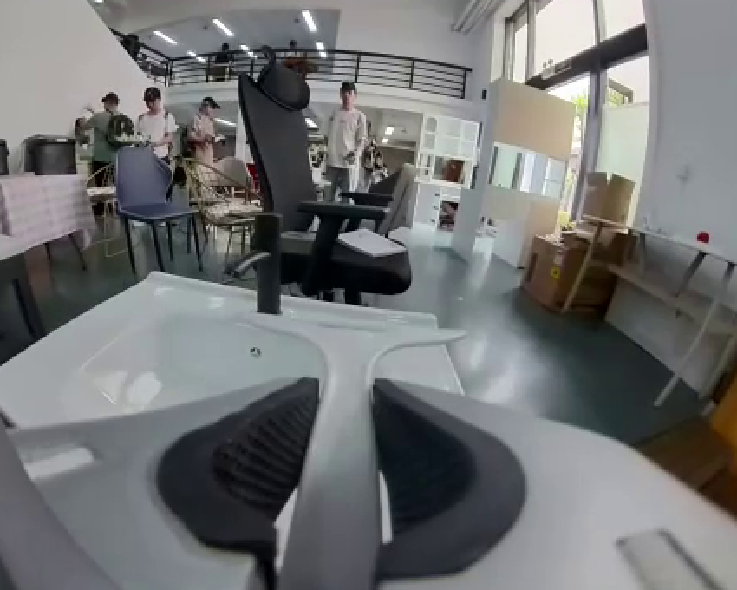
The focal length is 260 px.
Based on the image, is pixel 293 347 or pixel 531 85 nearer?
pixel 293 347

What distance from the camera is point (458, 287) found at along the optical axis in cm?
216.2

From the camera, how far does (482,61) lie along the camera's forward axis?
3948mm

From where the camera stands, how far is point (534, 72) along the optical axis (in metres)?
2.969

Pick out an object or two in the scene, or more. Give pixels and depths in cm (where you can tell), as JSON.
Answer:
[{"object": "blade", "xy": [418, 340]}, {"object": "basin", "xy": [122, 337], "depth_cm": 31.4}, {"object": "handle", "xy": [340, 417], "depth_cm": 10.9}]

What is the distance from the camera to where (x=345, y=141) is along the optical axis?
249.7cm

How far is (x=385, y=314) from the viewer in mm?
507

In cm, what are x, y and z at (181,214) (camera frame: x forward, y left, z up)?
(132.4, 115.4, 46.4)

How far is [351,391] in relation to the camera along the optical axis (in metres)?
0.115

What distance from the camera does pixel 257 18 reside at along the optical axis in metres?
3.550

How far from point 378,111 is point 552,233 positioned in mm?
4488

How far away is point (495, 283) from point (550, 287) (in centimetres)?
52.1

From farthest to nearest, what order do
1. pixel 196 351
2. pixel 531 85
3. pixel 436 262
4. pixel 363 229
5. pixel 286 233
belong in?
1. pixel 531 85
2. pixel 436 262
3. pixel 363 229
4. pixel 286 233
5. pixel 196 351

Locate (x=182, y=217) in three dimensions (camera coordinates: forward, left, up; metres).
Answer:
(1.339, 1.149, 0.445)

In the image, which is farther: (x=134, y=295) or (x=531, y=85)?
(x=531, y=85)

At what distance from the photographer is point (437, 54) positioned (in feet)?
14.036

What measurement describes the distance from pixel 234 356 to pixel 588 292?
242.5cm

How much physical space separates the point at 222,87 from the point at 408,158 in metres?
4.591
